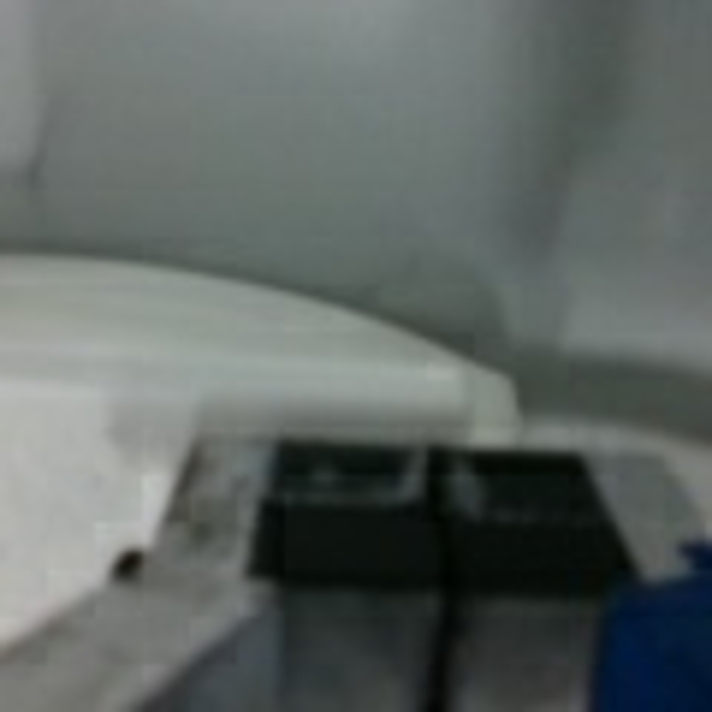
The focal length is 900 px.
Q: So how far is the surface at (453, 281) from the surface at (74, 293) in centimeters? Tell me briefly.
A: approx 3.1 cm
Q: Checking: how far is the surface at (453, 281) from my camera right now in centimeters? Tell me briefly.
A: 7.8 cm or so.
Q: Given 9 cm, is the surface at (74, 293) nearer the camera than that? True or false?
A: True.
